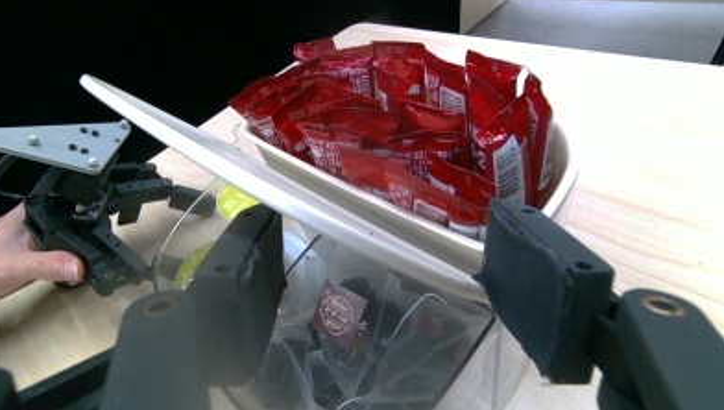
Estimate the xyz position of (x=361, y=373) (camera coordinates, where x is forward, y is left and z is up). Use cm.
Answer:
(14.7, 0.0, -6.2)

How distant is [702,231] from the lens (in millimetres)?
256

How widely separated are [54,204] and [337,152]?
247mm

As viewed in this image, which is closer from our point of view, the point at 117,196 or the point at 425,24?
the point at 117,196

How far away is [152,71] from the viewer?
727 millimetres

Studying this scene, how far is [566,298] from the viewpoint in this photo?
71 mm

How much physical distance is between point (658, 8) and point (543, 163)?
69.58 inches

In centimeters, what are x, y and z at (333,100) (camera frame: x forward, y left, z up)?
(16.9, 1.2, 4.4)

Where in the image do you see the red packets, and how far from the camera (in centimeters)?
[403, 122], 16.1 centimeters

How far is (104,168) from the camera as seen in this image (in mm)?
271

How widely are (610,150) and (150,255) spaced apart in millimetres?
399

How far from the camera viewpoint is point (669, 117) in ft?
1.084

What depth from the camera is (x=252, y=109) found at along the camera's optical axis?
7.48 inches

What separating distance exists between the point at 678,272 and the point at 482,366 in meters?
0.180

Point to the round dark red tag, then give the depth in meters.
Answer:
(340, 311), 0.153 meters

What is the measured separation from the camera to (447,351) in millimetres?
127

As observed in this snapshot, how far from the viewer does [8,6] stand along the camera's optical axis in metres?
0.568

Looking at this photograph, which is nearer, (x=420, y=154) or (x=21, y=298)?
(x=420, y=154)

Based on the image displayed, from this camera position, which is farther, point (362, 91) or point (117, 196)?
point (117, 196)
